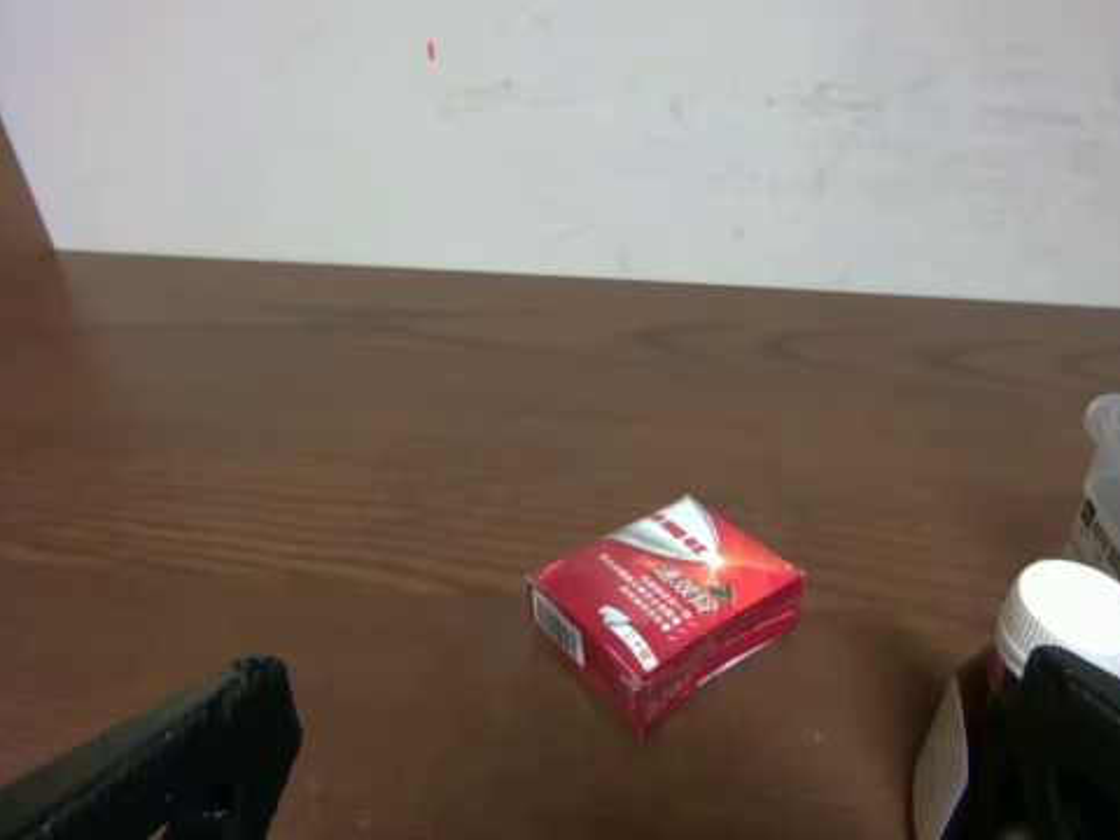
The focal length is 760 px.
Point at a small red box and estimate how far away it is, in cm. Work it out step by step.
Pixel: (666, 603)
Endpoints: (575, 663), (750, 538)
Size in the image = √((750 − 575)² + (663 − 538)²) = 215 px
Physical size ≈ 8.5 cm
Depth = focal length × physical size ÷ size in the image = 760 × 8.5 ÷ 215 = 30.0 cm
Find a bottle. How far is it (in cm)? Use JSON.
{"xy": [1069, 607], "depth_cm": 18.3}
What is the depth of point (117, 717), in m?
0.276
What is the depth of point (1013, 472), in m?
0.416
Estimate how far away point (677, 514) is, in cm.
32.5
